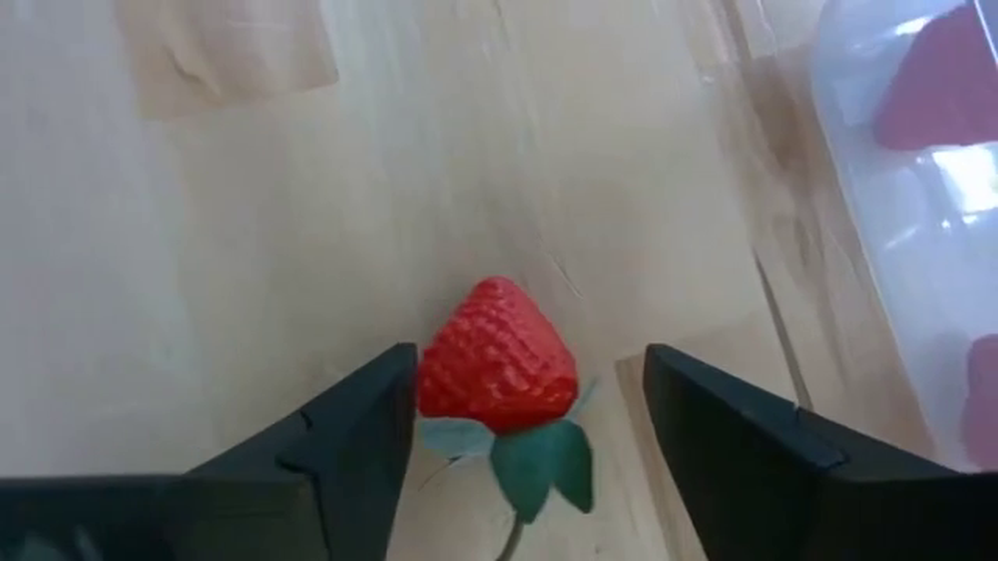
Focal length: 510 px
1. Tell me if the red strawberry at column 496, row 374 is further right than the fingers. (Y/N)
N
